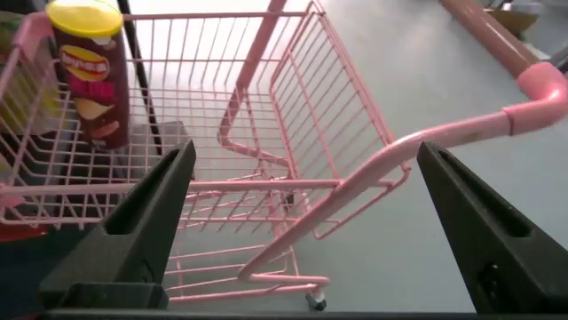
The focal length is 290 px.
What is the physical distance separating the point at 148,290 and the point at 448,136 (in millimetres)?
280

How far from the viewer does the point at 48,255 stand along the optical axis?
0.780m

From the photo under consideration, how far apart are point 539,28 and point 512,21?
2.321 ft

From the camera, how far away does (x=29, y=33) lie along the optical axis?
406mm

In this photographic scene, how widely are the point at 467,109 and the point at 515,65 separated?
1.676m

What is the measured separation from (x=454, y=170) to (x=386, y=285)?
3.474 ft

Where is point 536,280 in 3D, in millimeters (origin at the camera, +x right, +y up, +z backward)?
(57, -27, -69)

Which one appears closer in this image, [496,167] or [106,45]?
[106,45]

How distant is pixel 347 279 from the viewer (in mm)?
1017

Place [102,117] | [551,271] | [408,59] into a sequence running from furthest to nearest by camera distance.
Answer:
[408,59] > [102,117] > [551,271]

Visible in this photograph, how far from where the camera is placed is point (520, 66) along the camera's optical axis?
32.1cm

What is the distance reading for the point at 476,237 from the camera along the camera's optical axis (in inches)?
3.53

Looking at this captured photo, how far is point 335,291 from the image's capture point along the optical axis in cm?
98.9

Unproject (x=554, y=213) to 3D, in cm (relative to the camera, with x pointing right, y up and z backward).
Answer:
(126.6, -24.4, -141.9)

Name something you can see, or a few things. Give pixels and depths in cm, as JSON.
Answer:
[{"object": "maroon can", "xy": [87, 76], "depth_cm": 34.8}, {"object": "cart", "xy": [461, 133], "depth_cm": 27.5}]

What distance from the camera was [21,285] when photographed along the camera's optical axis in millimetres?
737

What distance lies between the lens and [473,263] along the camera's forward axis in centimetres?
9.1

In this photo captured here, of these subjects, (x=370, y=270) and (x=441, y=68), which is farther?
(x=441, y=68)
